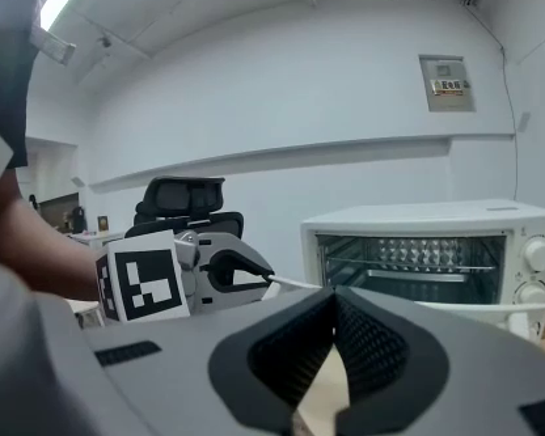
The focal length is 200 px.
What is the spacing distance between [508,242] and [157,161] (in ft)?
8.816

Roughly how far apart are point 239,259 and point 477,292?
1.500 ft

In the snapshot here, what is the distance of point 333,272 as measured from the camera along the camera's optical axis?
406 millimetres

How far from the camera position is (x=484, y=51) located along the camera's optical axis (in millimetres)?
710

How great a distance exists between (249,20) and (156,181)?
2.106m

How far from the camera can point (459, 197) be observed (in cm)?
111.2

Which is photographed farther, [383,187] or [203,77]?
[203,77]

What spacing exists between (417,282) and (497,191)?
1582 mm

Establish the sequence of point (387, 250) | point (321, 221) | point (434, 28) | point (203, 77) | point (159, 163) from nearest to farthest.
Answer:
point (321, 221)
point (387, 250)
point (434, 28)
point (203, 77)
point (159, 163)

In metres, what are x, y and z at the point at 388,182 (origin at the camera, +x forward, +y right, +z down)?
(1.397, 0.930, -0.277)

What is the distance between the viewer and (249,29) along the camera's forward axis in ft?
5.197

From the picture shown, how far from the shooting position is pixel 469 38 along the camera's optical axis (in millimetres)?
745

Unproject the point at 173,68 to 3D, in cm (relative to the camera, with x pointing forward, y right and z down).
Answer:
(201.3, -131.4, -169.9)

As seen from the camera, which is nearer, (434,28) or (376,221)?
(376,221)

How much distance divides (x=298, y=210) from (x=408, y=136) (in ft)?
3.660

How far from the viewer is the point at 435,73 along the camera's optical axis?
993 millimetres

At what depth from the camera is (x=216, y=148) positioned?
1.843m

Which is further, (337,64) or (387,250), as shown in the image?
(337,64)

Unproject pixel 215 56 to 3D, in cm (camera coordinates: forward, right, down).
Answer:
(176.3, -71.9, -165.0)

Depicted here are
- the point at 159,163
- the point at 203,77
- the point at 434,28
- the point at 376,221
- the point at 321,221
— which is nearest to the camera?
the point at 376,221

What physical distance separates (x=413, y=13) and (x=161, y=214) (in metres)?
2.492

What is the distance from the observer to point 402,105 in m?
1.160

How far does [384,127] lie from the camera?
4.099 feet
